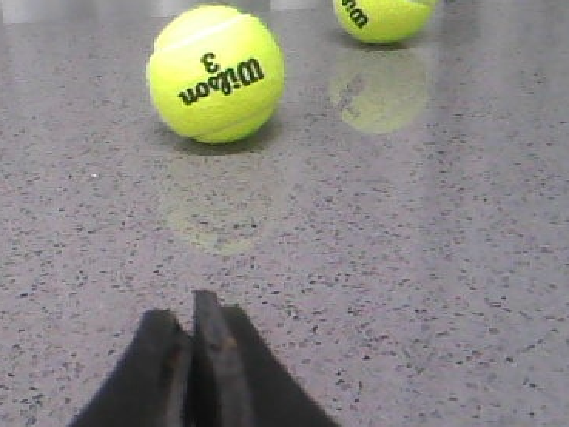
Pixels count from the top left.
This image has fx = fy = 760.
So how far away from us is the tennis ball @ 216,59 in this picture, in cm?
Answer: 33.2
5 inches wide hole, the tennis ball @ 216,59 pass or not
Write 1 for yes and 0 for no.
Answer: 1
